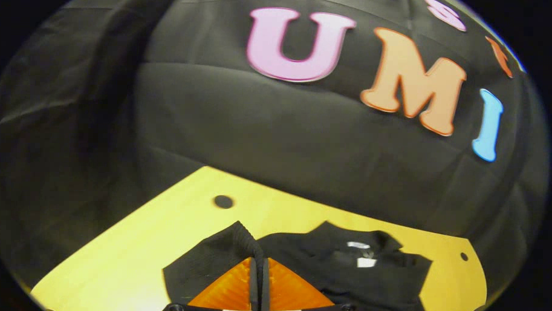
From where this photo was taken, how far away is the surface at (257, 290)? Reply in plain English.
The surface at (257, 290) lies at roughly 8.1 centimetres from the camera.
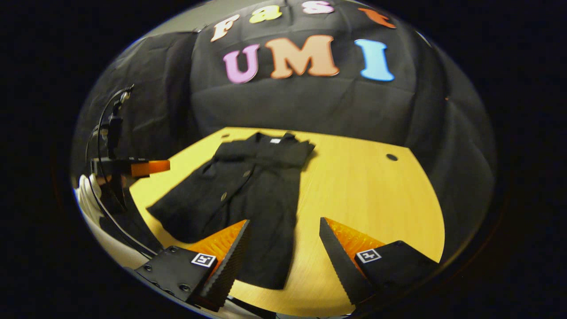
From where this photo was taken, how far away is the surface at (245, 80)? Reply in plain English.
The surface at (245, 80) lies at roughly 71.6 centimetres from the camera.
